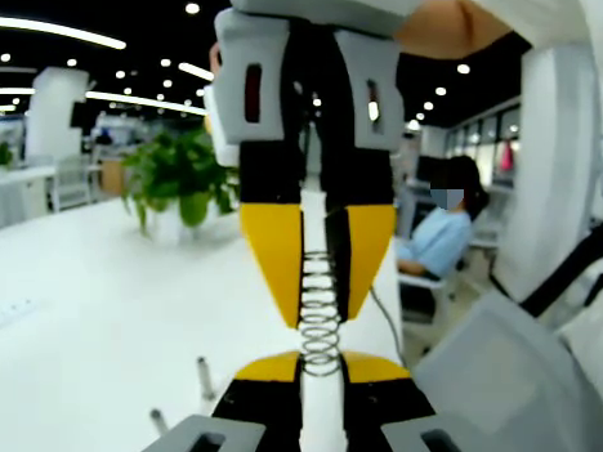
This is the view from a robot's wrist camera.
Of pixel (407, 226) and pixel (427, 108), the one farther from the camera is pixel (427, 108).
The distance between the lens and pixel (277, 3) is 0.08 m.
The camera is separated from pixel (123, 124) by 4.41 m.
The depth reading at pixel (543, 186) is 1.63 m.
